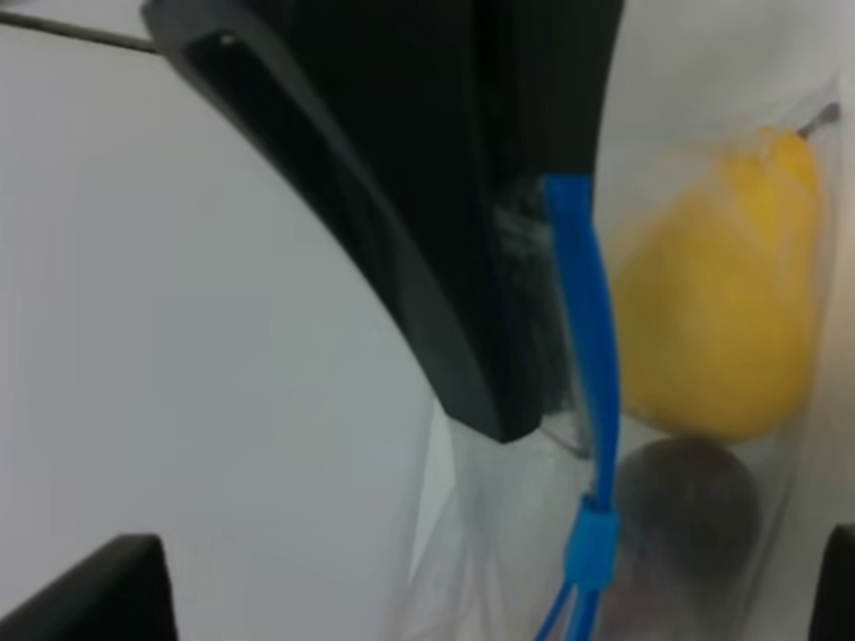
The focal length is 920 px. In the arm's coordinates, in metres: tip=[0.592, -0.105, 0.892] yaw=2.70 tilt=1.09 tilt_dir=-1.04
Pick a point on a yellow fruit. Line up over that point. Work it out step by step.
Yellow fruit: pixel (731, 306)
Going straight down, the gripper lands: right of the picture
Offset right in the picture ~ -0.040 m
Offset up in the picture ~ 0.054 m
Picture right, in the arm's axes = (cos(yaw), sin(yaw)) = (cos(2.70), sin(2.70)) = (-0.904, 0.427)
Picture up, in the arm's axes = (-sin(yaw), cos(yaw)) = (-0.427, -0.904)
Move = offset right * picture right + offset up * picture up = -0.040 * (-0.904, 0.427) + 0.054 * (-0.427, -0.904) = (0.013, -0.066) m
New position = tip + move = (0.592, -0.105) + (0.013, -0.066) = (0.605, -0.171) m
Length of the move = sqrt(0.013**2 + (-0.066)**2) = 0.067 m
Lined up to begin with (within 0.02 m)? 0.067 >= 0.02, so no
